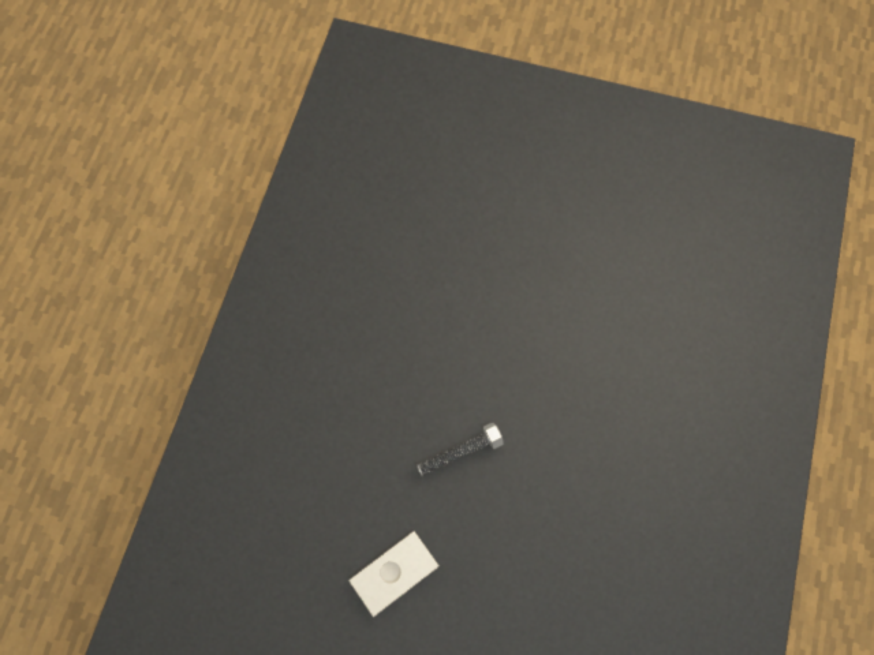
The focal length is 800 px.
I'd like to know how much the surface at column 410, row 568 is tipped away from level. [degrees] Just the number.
0
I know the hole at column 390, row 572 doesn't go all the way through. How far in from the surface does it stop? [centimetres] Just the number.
0.6
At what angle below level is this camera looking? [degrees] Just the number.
72
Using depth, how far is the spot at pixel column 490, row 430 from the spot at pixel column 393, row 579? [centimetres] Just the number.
15.0
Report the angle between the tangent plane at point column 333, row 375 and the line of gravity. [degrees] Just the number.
90
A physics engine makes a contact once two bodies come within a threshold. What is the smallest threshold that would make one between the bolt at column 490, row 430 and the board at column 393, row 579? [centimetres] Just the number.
4.6
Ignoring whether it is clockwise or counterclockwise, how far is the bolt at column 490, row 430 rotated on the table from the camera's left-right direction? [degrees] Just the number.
25
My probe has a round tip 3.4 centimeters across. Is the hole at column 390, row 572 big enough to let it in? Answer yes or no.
No.
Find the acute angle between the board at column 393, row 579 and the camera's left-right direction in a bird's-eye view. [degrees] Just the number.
36
